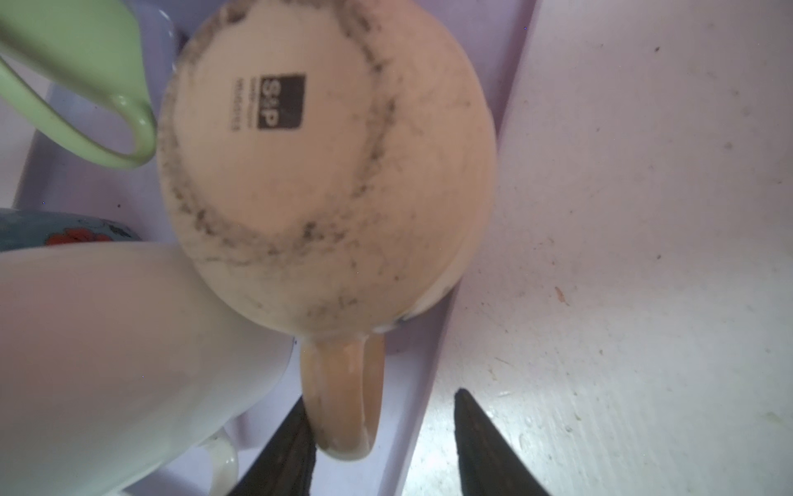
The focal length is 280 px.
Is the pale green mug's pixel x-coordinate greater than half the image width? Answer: no
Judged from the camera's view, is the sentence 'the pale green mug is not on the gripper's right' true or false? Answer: true
